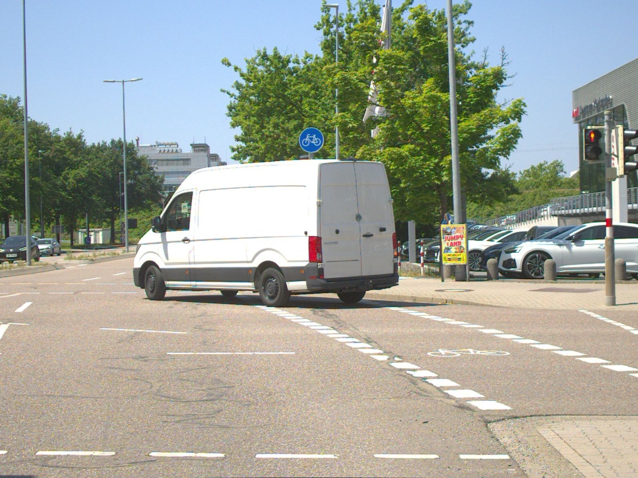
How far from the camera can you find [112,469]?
8187mm

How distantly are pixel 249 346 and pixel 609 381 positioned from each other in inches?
189

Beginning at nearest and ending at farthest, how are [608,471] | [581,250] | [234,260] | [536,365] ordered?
[608,471] < [536,365] < [234,260] < [581,250]

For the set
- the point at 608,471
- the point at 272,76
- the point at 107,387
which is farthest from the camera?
the point at 272,76

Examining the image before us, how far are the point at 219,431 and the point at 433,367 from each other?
4.46m

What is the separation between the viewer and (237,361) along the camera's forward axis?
46.5 feet

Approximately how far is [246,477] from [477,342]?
8435 mm

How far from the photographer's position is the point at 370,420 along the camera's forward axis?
1010cm

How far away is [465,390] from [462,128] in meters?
23.1

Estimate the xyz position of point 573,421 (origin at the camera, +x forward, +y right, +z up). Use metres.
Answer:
(10.17, 1.89, -1.35)

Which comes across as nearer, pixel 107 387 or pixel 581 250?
pixel 107 387

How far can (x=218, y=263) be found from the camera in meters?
24.9

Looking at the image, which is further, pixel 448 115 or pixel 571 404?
pixel 448 115

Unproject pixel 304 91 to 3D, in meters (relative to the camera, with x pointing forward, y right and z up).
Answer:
(64.87, -0.67, 6.99)

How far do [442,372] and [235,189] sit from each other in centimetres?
1192

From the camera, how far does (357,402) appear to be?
1105 cm

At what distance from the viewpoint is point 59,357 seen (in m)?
14.6

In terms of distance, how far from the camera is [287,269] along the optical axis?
77.7 feet

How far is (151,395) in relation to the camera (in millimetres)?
11456

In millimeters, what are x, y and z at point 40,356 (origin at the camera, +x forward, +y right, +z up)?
(14810, -3028, -1270)

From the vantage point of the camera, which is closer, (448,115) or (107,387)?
(107,387)

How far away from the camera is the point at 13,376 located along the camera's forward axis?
42.3 ft

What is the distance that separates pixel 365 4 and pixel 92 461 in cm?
5888
